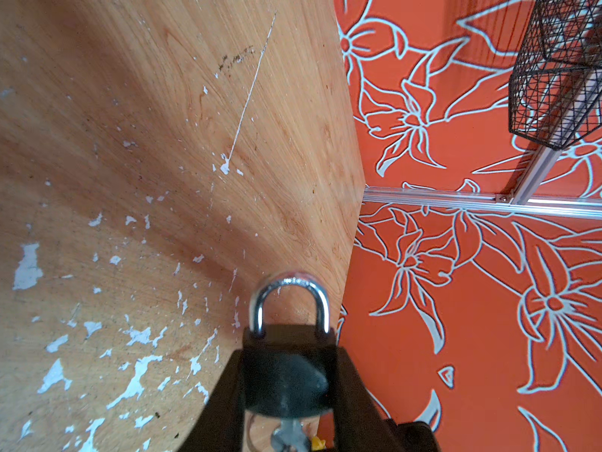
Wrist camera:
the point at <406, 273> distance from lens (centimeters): 74
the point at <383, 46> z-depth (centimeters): 47
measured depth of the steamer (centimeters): Not visible
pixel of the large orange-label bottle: No large orange-label bottle in view
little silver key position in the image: <286, 434>
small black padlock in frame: 1
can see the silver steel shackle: 1
